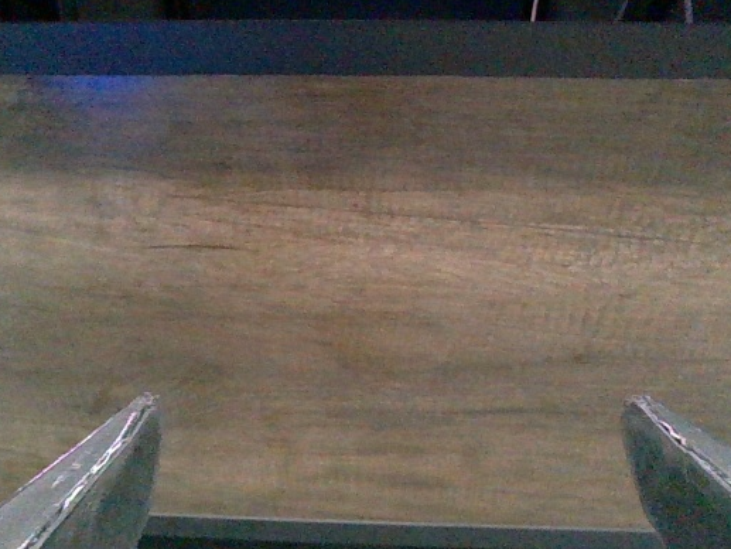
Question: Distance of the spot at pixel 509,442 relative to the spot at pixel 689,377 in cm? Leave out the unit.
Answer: 14.3

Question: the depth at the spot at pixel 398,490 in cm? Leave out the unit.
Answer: 49.7

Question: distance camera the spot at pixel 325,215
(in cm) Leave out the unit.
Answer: 36.5

